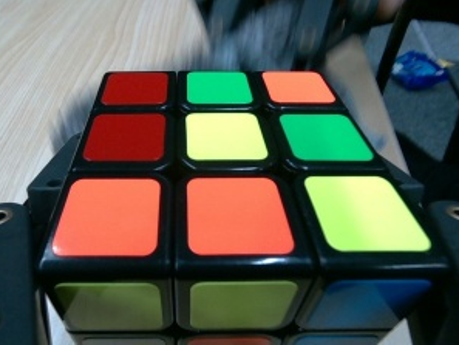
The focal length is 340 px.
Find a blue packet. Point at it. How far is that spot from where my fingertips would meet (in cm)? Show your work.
Where the fingertips would meet: pixel (217, 165), depth: about 11.2 cm
Blue packet: pixel (418, 71), depth: about 122.1 cm
Forward = object depth - fingertip depth = 122.1 - 11.2 = 110.9 cm
Right of the fingertips: about 83.8 cm
Down from the fingertips: about -32.4 cm
Straight-line distance = sqrt(forward^2 + right^2 + down^2) = sqrt(110.9^2 + 83.8^2 + (-32.4)^2) = 142.7 cm
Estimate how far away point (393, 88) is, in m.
1.263
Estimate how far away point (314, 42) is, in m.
0.126
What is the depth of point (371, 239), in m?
0.061
